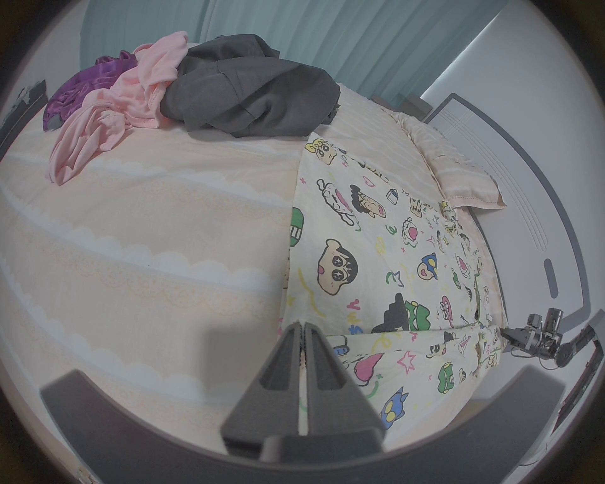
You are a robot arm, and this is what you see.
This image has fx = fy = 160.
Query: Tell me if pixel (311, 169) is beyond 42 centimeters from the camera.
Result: no
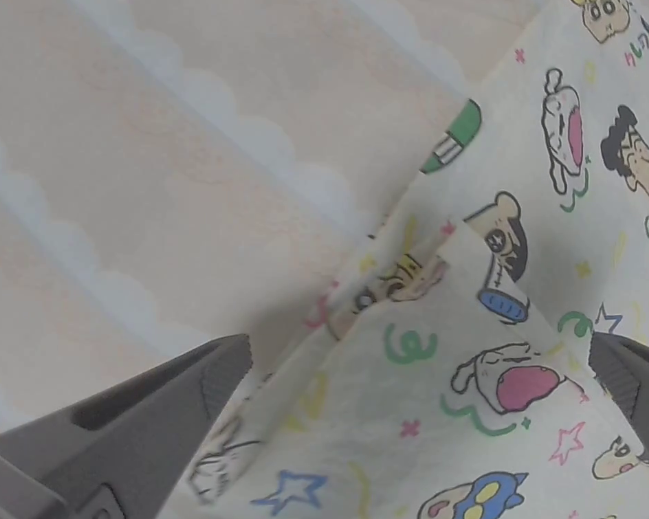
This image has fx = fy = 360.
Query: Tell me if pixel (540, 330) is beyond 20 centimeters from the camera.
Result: no
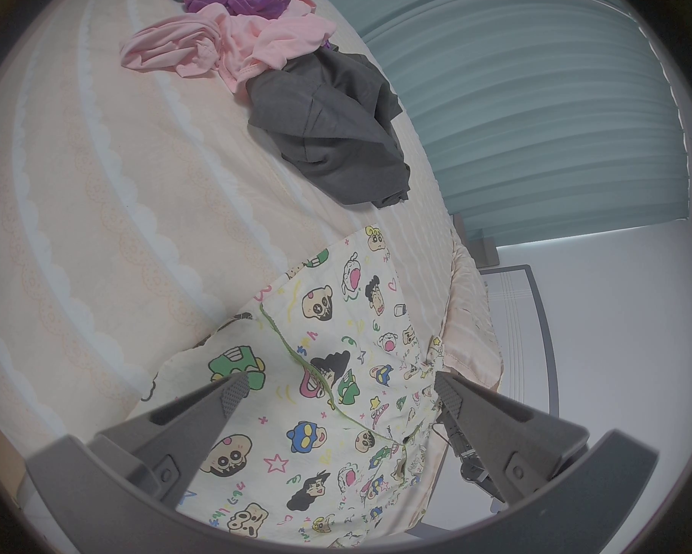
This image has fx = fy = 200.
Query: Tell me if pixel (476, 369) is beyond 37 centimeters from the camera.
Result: yes
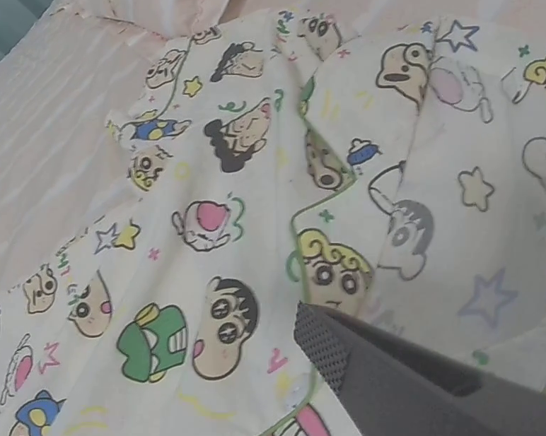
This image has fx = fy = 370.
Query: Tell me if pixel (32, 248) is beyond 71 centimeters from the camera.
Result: no
